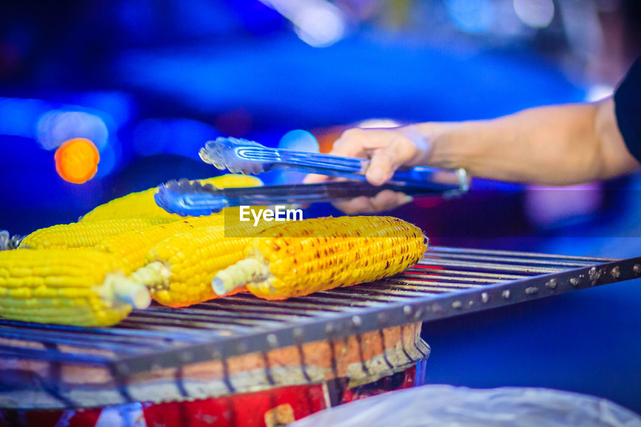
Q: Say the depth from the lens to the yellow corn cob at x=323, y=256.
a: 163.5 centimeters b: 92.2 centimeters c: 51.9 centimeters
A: c
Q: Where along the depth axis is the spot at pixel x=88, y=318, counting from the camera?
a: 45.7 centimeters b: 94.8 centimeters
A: a
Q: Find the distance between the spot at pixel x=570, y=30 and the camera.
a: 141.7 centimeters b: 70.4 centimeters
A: b
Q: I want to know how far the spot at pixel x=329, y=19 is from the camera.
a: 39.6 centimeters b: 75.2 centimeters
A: b
